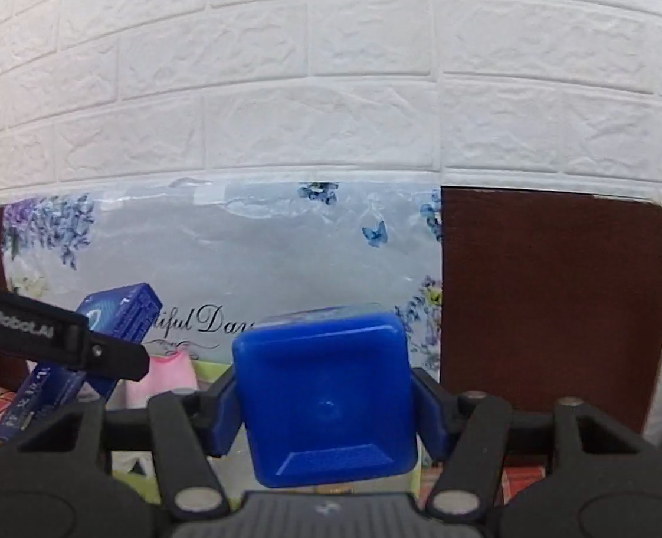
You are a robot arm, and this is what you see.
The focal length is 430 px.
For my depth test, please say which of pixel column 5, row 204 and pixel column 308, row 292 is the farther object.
pixel column 5, row 204
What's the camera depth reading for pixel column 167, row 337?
15.5 in
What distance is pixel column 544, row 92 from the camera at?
12.0 in
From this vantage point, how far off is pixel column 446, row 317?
13.3 in
